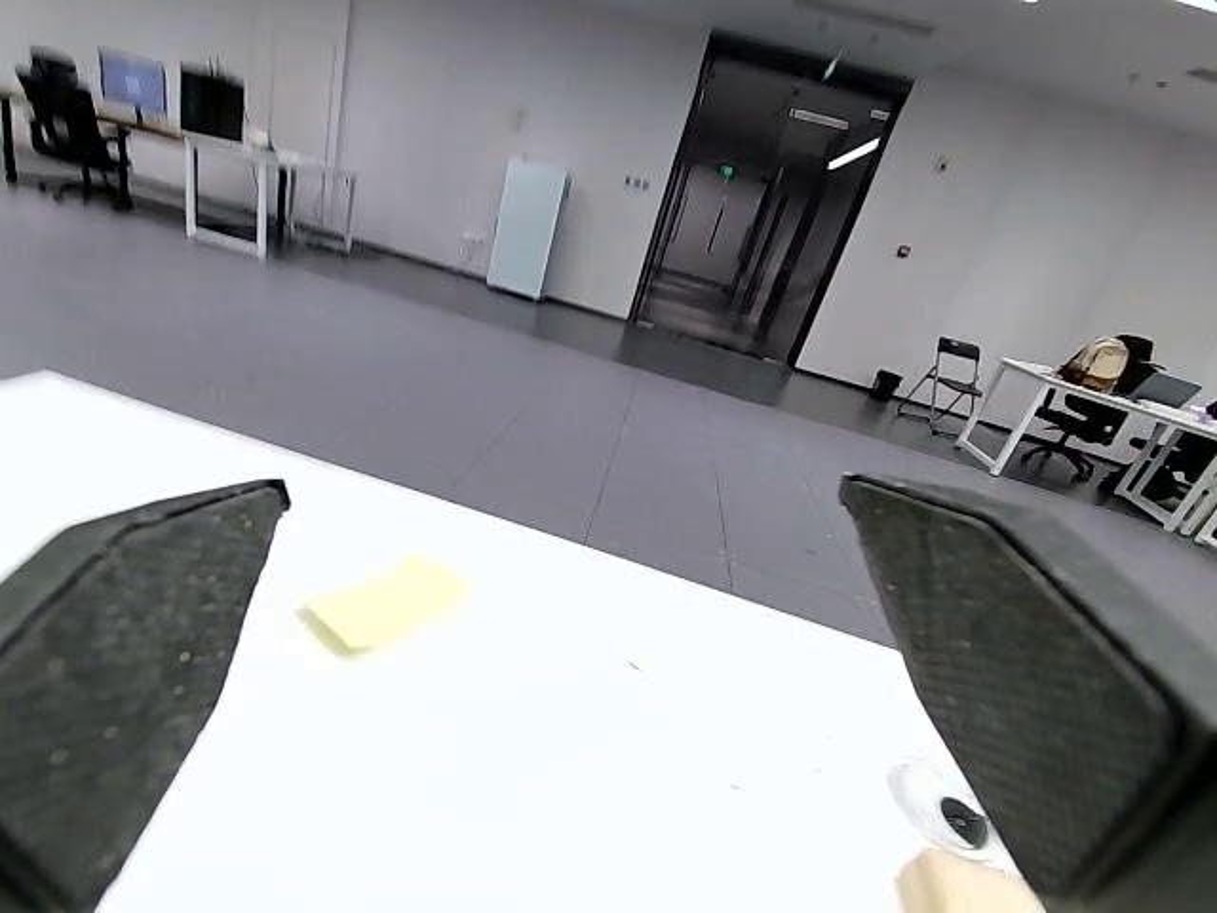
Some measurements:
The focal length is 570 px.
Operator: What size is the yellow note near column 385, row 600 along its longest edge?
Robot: Roughly 4 in.
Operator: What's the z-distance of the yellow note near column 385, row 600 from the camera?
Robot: The yellow note near column 385, row 600 sits about 14 in away.
